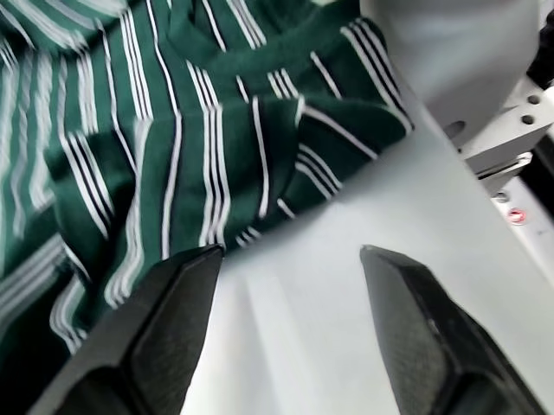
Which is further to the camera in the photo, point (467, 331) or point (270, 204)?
point (270, 204)

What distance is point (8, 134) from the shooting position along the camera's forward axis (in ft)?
0.654

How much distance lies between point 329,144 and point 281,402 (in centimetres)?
11.6

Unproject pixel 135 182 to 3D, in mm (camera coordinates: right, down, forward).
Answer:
(-80, -23, 144)

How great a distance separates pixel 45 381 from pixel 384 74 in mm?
236

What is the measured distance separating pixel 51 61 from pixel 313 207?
0.843 ft

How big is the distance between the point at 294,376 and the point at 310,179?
89 millimetres

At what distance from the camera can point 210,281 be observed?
90mm

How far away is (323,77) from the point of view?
13.1 centimetres

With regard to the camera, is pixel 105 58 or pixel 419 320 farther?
pixel 105 58

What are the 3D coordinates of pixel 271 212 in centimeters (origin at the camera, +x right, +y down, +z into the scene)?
(-0.5, -0.6, 12.5)

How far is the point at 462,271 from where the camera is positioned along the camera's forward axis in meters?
0.109

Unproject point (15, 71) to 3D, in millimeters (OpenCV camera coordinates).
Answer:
(-237, -136, 225)

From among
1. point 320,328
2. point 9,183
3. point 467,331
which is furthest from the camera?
point 9,183

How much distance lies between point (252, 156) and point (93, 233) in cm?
9.3

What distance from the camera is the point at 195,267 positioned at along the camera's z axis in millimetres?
77

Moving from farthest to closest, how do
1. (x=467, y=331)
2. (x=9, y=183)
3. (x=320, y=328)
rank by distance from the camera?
(x=9, y=183), (x=320, y=328), (x=467, y=331)

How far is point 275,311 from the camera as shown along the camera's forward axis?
12.3 centimetres

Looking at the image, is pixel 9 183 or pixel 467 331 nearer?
pixel 467 331

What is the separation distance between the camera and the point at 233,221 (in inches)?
5.02

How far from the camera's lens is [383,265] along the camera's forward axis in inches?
3.16

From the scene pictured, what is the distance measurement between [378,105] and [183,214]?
10.7 centimetres

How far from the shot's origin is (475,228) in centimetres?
11.2
